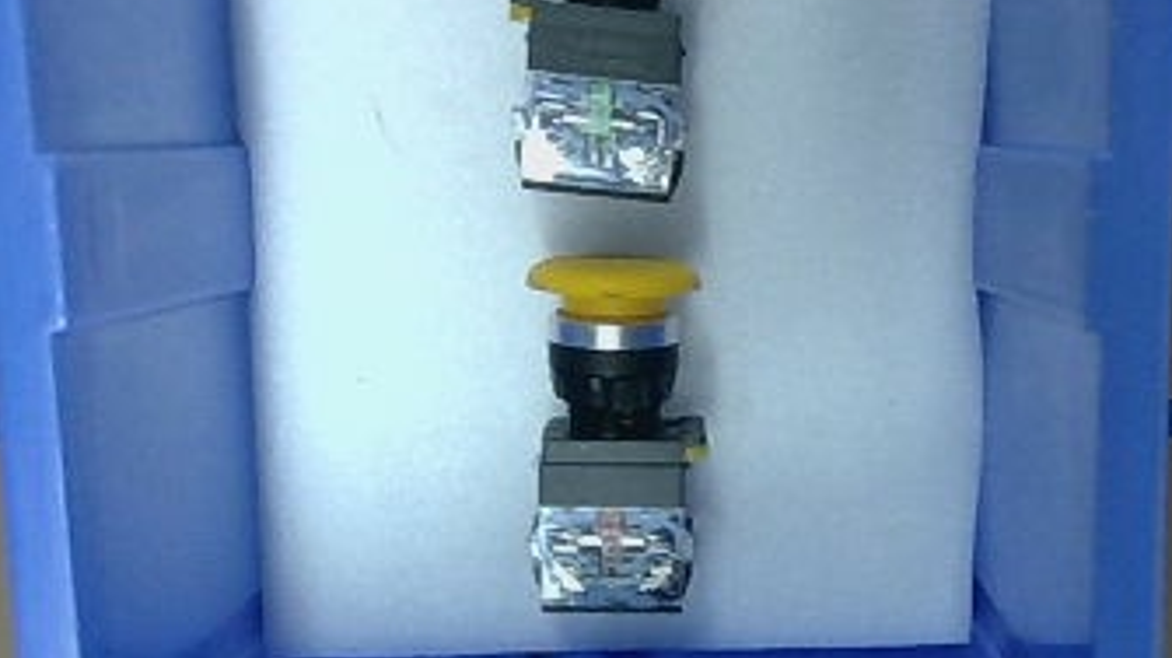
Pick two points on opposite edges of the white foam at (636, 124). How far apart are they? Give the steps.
Actual span ≈ 16.7 cm
Edges: (246, 133), (977, 117)
Span in pixels = sqrt((977 - 246)^2 + (133 - 117)^2) = 731 px
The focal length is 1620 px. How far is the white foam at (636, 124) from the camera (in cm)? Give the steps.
Depth = focal length * actual span / span in pixels = 1620 * 16.7 / 731 = 37.0 cm
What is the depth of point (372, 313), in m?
0.379
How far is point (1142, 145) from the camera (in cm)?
27.0
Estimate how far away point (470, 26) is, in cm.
36.8
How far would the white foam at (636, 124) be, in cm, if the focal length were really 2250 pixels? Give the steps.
Depth = focal length * actual span / span in pixels = 2250 * 16.7 / 731 = 51.4 cm
